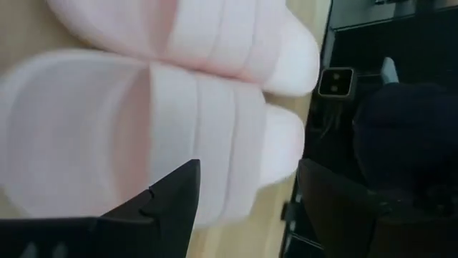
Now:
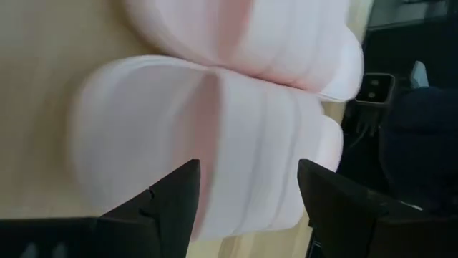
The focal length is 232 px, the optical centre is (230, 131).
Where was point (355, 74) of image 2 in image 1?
[311, 68]
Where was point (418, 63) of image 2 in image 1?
[387, 59]
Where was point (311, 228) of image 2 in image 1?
[284, 222]
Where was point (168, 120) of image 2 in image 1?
[101, 117]
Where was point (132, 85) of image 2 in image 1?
[53, 81]
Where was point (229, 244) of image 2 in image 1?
[194, 240]
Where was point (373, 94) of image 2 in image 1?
[336, 88]
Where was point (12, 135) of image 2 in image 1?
out of view
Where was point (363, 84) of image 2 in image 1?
[325, 78]
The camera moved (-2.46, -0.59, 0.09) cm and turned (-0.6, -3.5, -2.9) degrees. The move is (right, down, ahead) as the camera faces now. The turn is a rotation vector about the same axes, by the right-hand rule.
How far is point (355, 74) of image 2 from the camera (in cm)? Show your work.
Same point in image 1: (311, 68)
Lens distortion: small
With the camera's turn undone = (311, 68) rotated by (0.6, 3.5, 2.9) degrees = (331, 68)
Shift in x = 331 - 355 = -24 px
Pixels from centre = 331 - 230 = 101 px
Depth = (focal length * move right - pixels from centre * move ahead) / shift = (232 * (-2.46) - 101 * 0.09) / (-24) = (-570.72 - 9.09) / (-24) = -579.81 / (-24) = 24.2 cm
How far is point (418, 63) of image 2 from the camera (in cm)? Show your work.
Same point in image 1: (387, 59)
Lens distortion: small
With the camera's turn undone = (387, 59) rotated by (0.6, 3.5, 2.9) degrees = (413, 62)
Shift in x = 413 - 418 = -5 px, too small to triangulate
Depth by eye: about 98.0 cm
